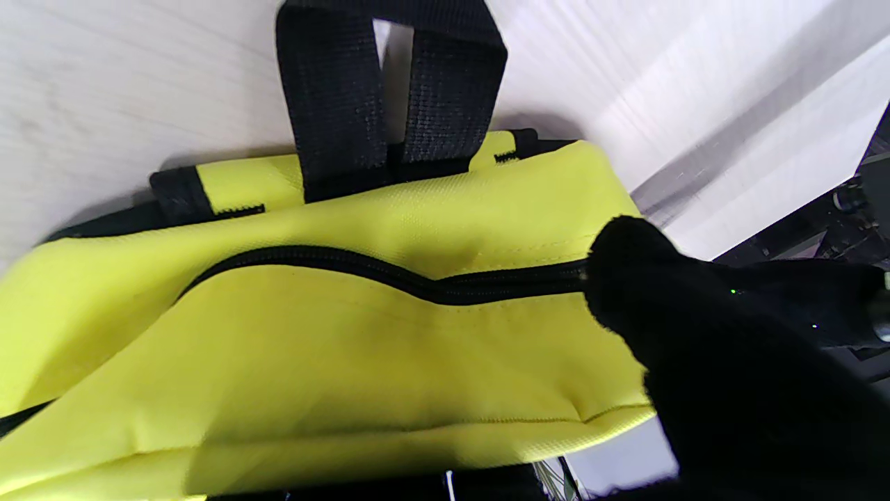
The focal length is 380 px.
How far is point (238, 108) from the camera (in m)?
0.100
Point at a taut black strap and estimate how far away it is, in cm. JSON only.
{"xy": [329, 65], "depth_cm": 9.1}
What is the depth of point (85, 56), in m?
0.077
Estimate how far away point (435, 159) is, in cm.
11.2
